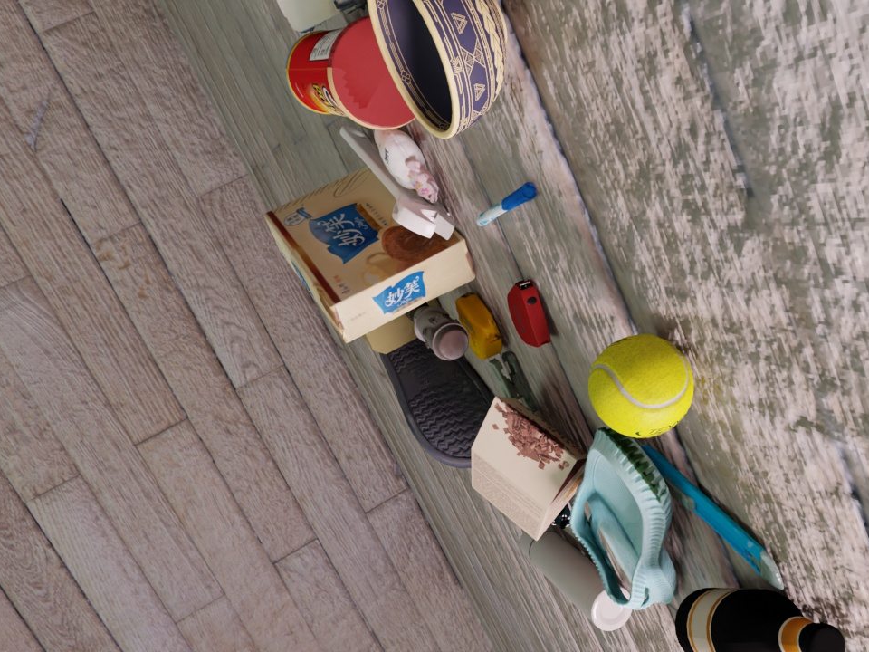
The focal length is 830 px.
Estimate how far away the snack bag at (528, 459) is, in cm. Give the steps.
Opposite edges: (481, 424), (572, 498)
Physical span across the view: about 11.9 cm
Span in the image = sqrt((572 - 481)^2 + (498 - 424)^2) = 117 px
Distance = focal length * physical span / span in the image = 830 * 11.9 / 117 = 84.4 cm
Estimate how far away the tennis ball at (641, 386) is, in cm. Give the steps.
Opposite edges: (588, 386), (695, 386)
Physical span across the view: about 6.8 cm
Span in the image = 695 - 588 = 107 px
Distance = focal length * physical span / span in the image = 830 * 6.8 / 107 = 52.7 cm
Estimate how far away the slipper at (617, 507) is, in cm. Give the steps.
Opposite edges: (610, 428), (622, 606)
Physical span across the view: about 15.4 cm
Span in the image = sqrt((622 - 610)^2 + (606 - 428)^2) = 178 px
Distance = focal length * physical span / span in the image = 830 * 15.4 / 178 = 71.8 cm
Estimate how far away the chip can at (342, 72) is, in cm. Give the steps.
Opposite edges: (327, 30), (372, 128)
Physical span across the view: about 9.6 cm
Span in the image = sqrt((372 - 327)^2 + (128 - 30)^2) = 108 px
Distance = focal length * physical span / span in the image = 830 * 9.6 / 108 = 73.8 cm
